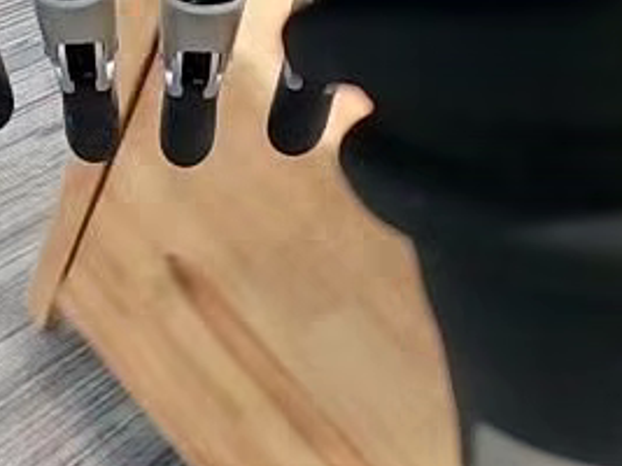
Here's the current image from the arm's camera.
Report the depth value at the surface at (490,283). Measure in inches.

Its depth is about 2.7 in.

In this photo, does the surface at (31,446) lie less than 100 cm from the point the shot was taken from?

Yes.

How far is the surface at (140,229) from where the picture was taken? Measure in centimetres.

Roughly 45.4 cm from the viewpoint.

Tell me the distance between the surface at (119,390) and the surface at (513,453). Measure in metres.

0.578 m

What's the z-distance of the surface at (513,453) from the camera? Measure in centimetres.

The surface at (513,453) sits about 8.2 cm away.

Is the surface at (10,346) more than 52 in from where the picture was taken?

No.

